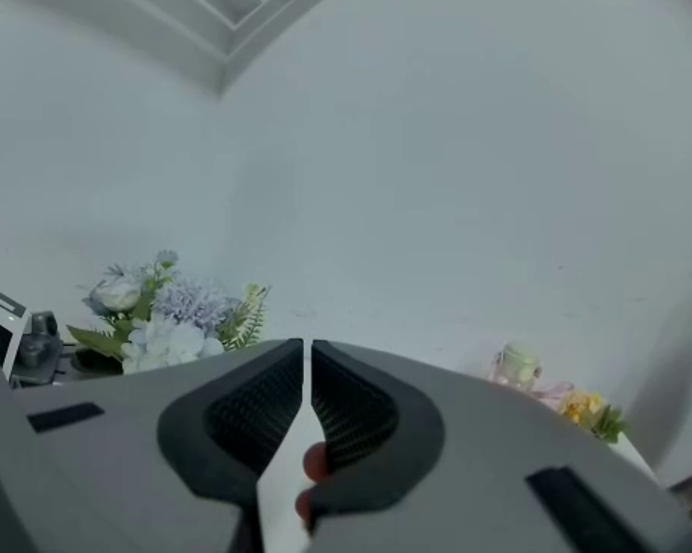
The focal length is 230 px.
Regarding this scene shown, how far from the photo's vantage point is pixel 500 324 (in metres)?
0.48

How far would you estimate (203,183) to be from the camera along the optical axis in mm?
629

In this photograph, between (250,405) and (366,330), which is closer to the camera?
(250,405)

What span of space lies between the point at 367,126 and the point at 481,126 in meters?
0.26

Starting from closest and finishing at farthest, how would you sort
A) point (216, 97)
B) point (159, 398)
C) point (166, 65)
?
1. point (159, 398)
2. point (166, 65)
3. point (216, 97)

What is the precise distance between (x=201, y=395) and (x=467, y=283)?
1.732 feet

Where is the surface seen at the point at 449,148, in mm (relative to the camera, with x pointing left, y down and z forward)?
(-237, -270, 441)

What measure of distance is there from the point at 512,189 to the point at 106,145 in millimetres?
952

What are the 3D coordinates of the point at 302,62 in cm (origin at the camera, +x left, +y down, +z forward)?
(10.7, -61.7, 48.0)

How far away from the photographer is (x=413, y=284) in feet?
1.71

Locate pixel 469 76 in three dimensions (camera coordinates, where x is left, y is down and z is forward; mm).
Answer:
(-312, -446, 387)

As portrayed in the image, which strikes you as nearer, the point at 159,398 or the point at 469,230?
the point at 159,398

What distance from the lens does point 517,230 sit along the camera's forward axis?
437 mm

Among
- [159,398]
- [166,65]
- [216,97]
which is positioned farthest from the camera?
[216,97]

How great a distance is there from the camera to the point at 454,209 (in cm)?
46.5

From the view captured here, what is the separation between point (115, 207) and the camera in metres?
0.38

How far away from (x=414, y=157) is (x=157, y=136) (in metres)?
0.70

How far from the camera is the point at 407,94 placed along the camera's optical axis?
435mm

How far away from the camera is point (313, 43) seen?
0.46 meters

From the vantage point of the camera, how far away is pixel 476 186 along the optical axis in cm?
44.3

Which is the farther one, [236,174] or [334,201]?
[236,174]

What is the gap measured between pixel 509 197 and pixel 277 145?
59.5cm

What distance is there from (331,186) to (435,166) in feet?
0.81
